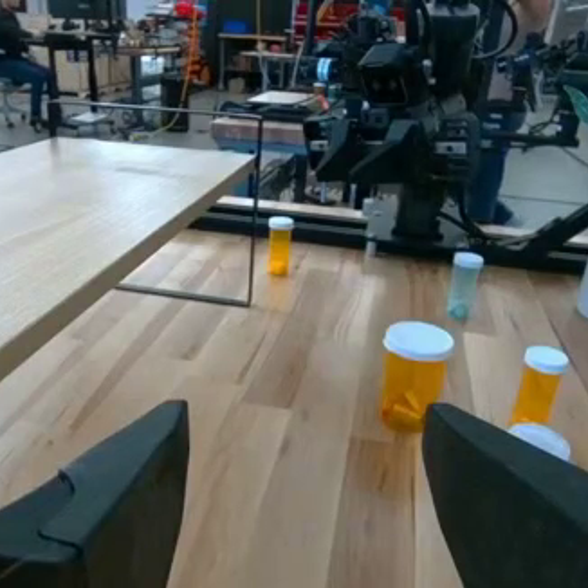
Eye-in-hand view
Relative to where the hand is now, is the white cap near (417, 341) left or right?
Right.
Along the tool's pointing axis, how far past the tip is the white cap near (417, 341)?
10.5 in.
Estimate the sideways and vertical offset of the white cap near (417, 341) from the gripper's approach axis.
3.6 in to the right, then 3.3 in down.
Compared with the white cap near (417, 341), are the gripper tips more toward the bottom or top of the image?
Bottom.
